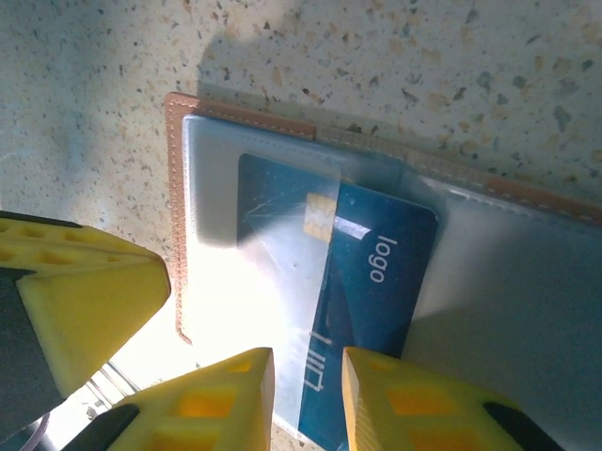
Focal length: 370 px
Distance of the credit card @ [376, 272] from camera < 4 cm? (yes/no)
No.
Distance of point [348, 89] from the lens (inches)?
3.5 in.
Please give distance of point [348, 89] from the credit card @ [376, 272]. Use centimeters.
4.4 cm.
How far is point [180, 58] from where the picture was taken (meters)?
0.120 m.
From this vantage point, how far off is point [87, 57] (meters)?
0.153 m.
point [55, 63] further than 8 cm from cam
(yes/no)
Yes.
